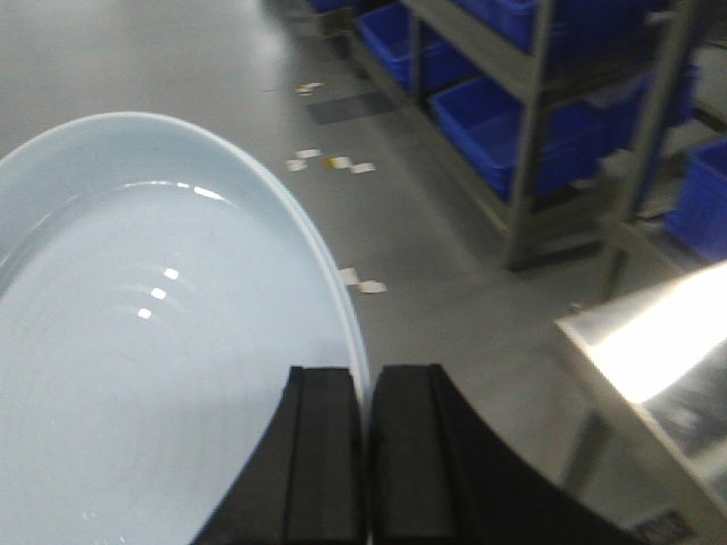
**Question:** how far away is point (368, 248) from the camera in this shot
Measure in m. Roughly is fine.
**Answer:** 1.6

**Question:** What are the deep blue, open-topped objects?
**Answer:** They are blue plastic bins or trays.

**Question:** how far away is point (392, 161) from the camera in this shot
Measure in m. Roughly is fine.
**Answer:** 1.9

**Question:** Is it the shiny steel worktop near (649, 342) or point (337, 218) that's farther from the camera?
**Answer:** point (337, 218)

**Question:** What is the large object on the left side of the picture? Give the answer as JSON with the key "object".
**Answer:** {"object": "bowl or plate"}

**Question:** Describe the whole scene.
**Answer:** A smooth, pale dish is seen close up, with a dark gripper at the bottom edge of the view. Behind it is a blurry grey floor with a few small pale patches on it. Metal racks holding blue plastic bins stand in the background, and a shiny metal surface catches the light on the right.

